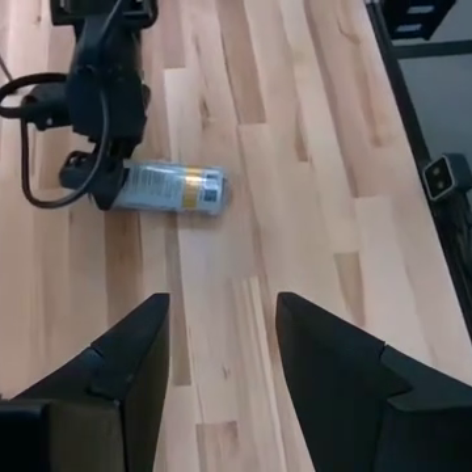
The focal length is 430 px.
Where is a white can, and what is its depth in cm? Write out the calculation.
Location: (169, 188)
Endpoints: (169, 210), (173, 165)
Size in pixels = √((173 - 169)² + (210 - 165)²) = 45 px
Physical size ≈ 5.0 cm
Depth = focal length · physical size / size in pixels = 430 · 5.0 / 45 = 47.8 cm
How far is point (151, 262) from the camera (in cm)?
50.6
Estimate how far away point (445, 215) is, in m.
0.516
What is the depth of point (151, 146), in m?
0.562
